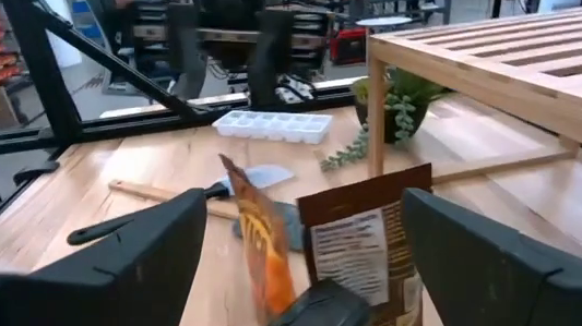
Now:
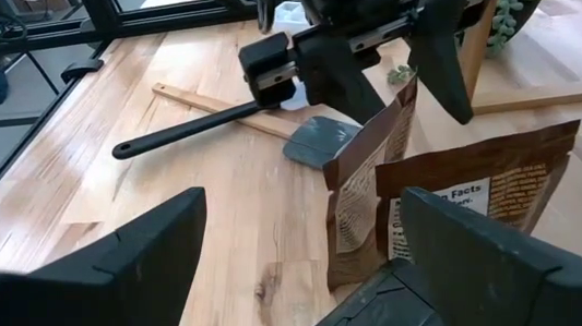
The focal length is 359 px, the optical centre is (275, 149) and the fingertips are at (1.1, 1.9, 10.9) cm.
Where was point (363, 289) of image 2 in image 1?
[298, 302]
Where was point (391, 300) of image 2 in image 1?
[320, 307]
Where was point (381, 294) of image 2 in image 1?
[313, 304]
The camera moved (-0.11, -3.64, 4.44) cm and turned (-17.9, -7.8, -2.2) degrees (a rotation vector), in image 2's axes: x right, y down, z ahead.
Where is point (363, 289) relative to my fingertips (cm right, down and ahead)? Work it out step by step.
In image 1: (298, 302)
Lens distortion: small
Without the rotation = (298, 302) rotated by (17.9, 7.8, 2.2) degrees = (341, 184)
Parallax in y = 184 - 289 = -105 px
Pixels from centre = 184 - 149 = 35 px
Depth = (focal length * move down - pixels from centre * move ahead) / parallax = (359 * (-3.64) - 35 * 4.44) / (-105) = (-1306.76 - 155.4) / (-105) = -1462.16 / (-105) = 13.9 cm
Right of the camera = (x - centre x) * depth / focal length = (363 - 275) * 13.9 / 359 = 3.4 cm
Down from the camera = (y - centre y) * depth / focal length = (289 - 149) * 13.9 / 359 = 5.4 cm
From the fingertips = (right, down, depth) - fingertips = (3.4, 5.4, 13.9) - (1.1, 1.9, 10.9) = (2.3, 3.5, 3.0) cm
If I closed now, would that point be between the fingertips? no
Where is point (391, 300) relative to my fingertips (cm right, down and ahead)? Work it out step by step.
In image 1: (320, 307)
Lens distortion: small
Without the rotation = (320, 307) rotated by (17.9, 7.8, 2.2) degrees = (362, 190)
Parallax in y = 190 - 300 = -110 px
Pixels from centre = 190 - 149 = 41 px
Depth = (focal length * move down - pixels from centre * move ahead) / parallax = (359 * (-3.64) - 41 * 4.44) / (-110) = (-1306.76 - 182.04) / (-110) = -1488.8 / (-110) = 13.5 cm
Right of the camera = (x - centre x) * depth / focal length = (391 - 275) * 13.5 / 359 = 4.4 cm
Down from the camera = (y - centre y) * depth / focal length = (300 - 149) * 13.5 / 359 = 5.7 cm
From the fingertips = (right, down, depth) - fingertips = (4.4, 5.7, 13.5) - (1.1, 1.9, 10.9) = (3.3, 3.8, 2.6) cm
If I closed now, would that point be between the fingertips? no
